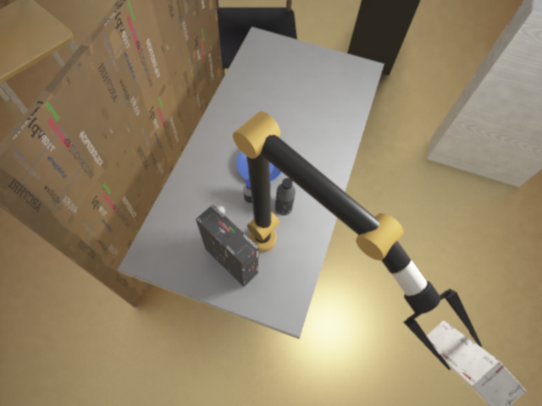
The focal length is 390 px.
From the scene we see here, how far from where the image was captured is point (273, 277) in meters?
1.133

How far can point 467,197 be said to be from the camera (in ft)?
7.023

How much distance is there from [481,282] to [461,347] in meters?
1.356

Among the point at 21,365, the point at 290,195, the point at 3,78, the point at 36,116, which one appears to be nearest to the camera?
the point at 36,116

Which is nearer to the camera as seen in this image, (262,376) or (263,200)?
(263,200)

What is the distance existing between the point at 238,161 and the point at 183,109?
475mm

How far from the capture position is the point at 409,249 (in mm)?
1993

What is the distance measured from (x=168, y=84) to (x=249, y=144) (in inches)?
32.52

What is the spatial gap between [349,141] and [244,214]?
45.4 cm

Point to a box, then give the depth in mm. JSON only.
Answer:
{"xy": [229, 244], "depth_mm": 939}

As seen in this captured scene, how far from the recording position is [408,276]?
73.2 centimetres

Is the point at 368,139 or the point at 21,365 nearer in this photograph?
the point at 21,365

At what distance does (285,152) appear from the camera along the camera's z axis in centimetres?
72.2

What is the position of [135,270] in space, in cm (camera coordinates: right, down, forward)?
(-38.8, 19.3, 112.8)

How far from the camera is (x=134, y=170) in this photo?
1.364m

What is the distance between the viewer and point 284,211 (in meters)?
1.192

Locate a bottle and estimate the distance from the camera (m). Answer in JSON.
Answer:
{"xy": [284, 197], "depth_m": 1.119}

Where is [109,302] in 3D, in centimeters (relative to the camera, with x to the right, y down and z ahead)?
(-74.8, 46.1, 182.0)

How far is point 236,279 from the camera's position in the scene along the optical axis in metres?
1.119
